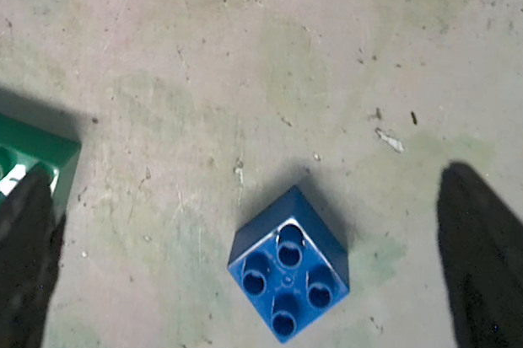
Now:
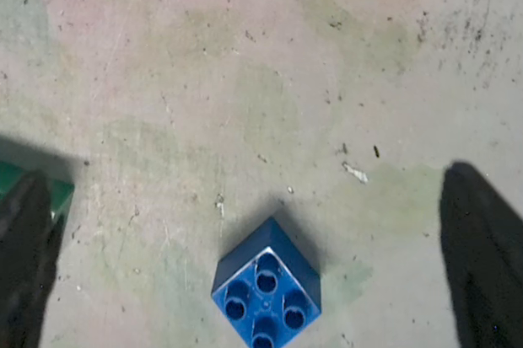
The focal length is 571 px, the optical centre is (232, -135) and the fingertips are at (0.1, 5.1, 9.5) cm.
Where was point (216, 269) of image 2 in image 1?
[234, 240]
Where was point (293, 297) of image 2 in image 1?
[319, 273]
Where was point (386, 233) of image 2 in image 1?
[422, 208]
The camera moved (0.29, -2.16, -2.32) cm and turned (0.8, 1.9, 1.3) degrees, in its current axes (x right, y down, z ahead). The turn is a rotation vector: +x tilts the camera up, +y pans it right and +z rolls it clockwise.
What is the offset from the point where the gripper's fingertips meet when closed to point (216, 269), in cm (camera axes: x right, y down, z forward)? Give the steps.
In image 1: (234, 240)
Lens distortion: small, but non-square pixels can throw off triangulation
Estimated depth ≈ 24.1 cm
Right of the camera ≈ -0.7 cm
Down from the camera ≈ 15.9 cm
From the fingertips = (right, down, depth) − fingertips = (-0.7, 15.9, 24.1) − (0.1, 5.1, 9.5) = (-0.8, 10.8, 14.6) cm
Between the fingers? no
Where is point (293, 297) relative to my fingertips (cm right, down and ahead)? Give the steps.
In image 1: (319, 273)
Lens distortion: small, but non-square pixels can throw off triangulation
Estimated depth ≈ 22.2 cm
Right of the camera ≈ 2.3 cm
Down from the camera ≈ 15.7 cm
From the fingertips = (right, down, depth) − fingertips = (2.3, 15.7, 22.2) − (0.1, 5.1, 9.5) = (2.2, 10.6, 12.7) cm
Between the fingers? no
